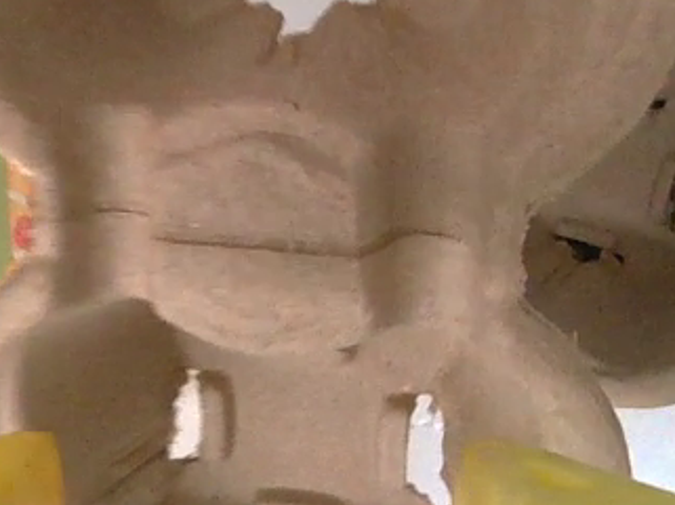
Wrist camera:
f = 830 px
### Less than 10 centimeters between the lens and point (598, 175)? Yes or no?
No.

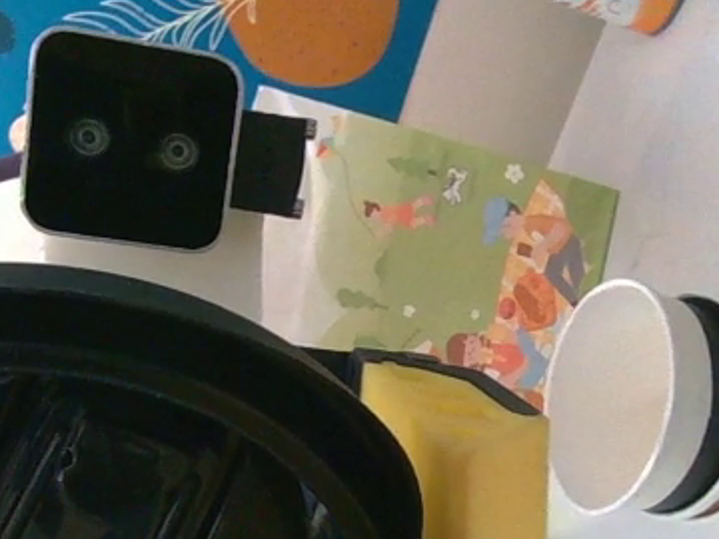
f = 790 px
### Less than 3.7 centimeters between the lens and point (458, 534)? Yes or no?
No.

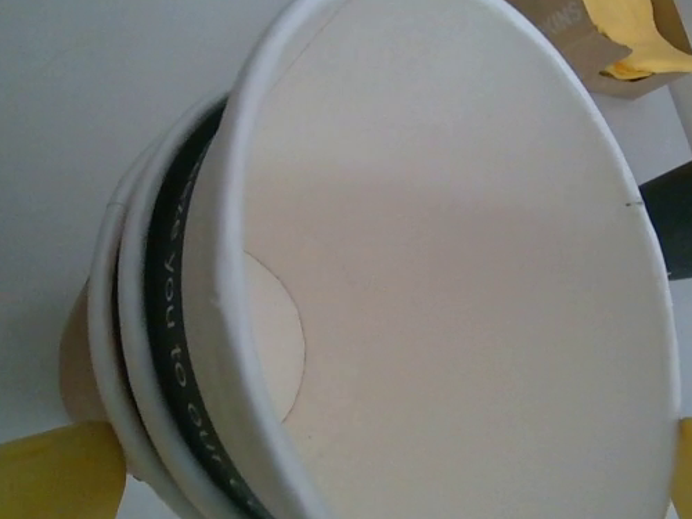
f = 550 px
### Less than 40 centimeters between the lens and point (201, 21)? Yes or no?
Yes.

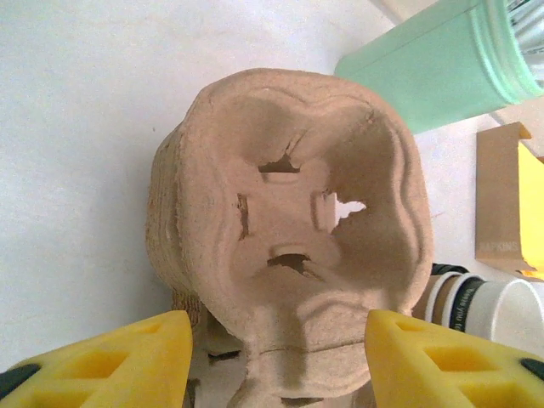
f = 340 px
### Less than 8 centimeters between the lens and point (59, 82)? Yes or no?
No.

